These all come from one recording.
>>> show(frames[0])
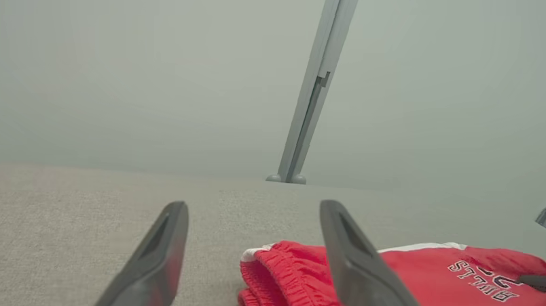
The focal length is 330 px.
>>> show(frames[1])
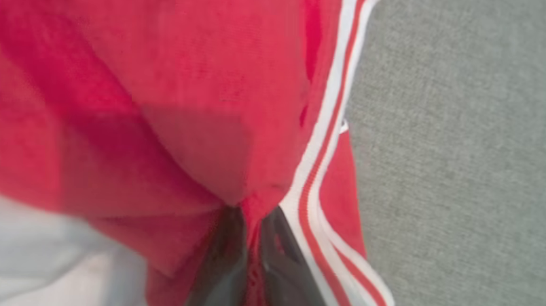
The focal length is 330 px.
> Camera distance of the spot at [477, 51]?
0.134 m
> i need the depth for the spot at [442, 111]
0.126 m
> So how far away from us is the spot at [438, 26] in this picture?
0.132 m
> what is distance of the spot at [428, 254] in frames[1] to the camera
0.115 m
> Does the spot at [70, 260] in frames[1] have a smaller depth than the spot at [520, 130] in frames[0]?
Yes
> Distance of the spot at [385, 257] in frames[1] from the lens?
0.111 m
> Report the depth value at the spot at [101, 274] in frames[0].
0.257 m
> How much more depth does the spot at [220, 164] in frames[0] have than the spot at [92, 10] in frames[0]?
0.189 m
